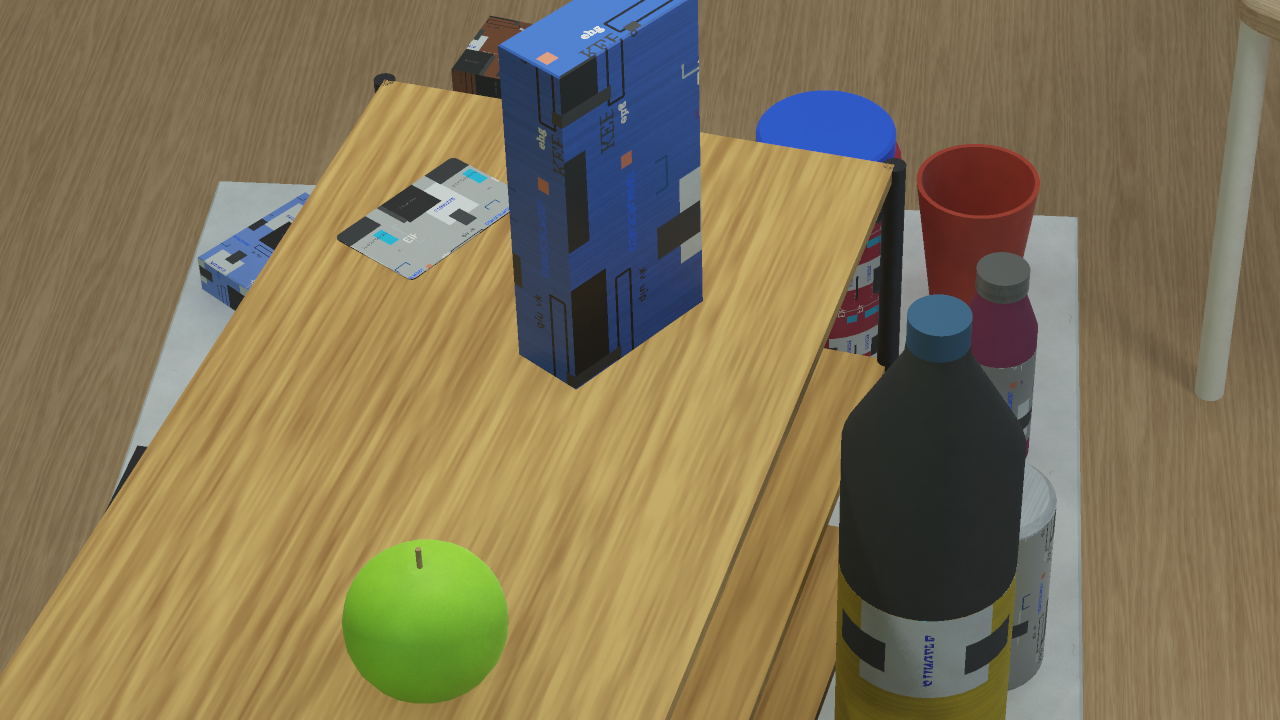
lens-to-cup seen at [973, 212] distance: 6 ft
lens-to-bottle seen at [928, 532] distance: 5 ft
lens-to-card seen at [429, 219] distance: 5 ft
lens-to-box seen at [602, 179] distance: 4 ft
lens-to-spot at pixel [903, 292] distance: 6 ft
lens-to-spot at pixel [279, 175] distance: 11 ft
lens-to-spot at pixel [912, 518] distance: 5 ft
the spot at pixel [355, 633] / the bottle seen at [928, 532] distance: 1 ft
